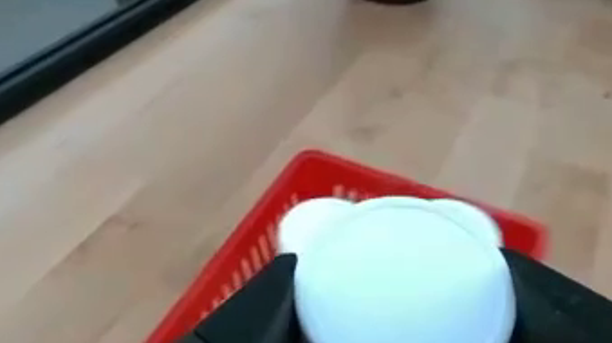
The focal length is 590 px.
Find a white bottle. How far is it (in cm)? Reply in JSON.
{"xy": [407, 305], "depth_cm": 8.9}
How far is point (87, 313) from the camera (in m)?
0.263
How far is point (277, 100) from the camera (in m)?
0.399
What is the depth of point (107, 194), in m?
0.321
